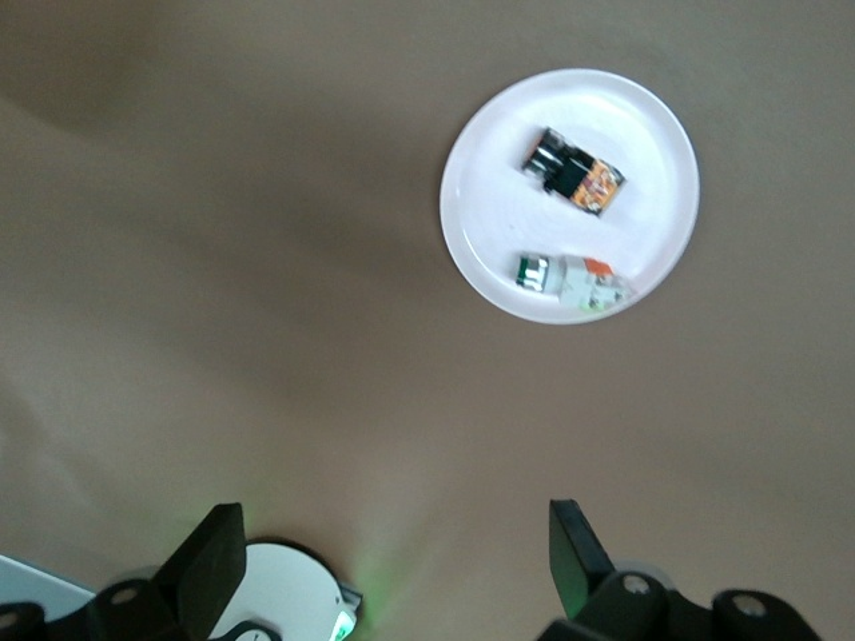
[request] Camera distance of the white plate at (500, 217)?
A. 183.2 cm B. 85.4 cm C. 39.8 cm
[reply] C
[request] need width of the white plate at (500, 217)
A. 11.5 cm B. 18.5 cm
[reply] B
